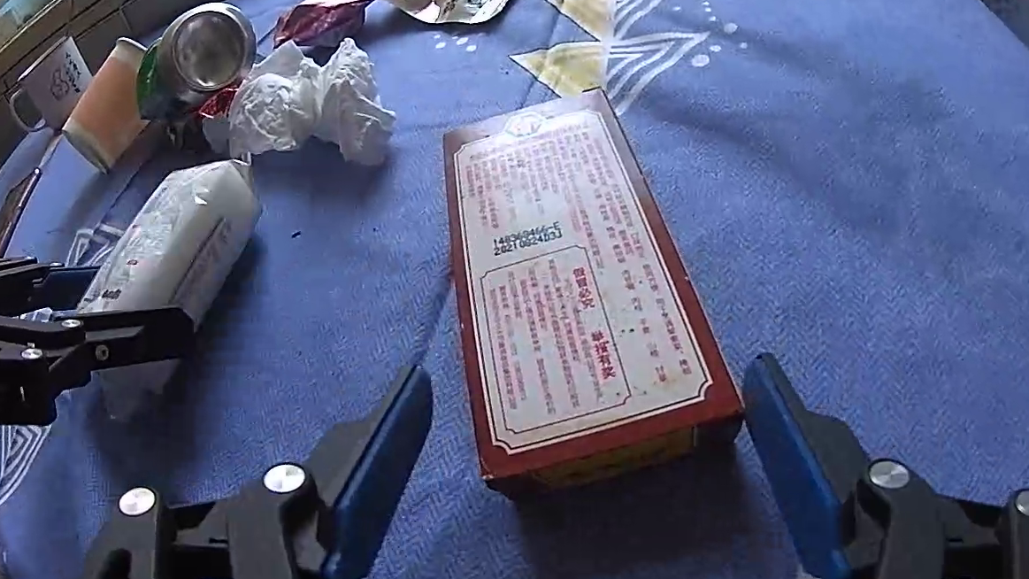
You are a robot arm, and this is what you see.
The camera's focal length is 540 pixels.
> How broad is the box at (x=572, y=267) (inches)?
2.2 inches
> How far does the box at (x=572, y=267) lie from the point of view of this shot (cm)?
13.5 centimeters
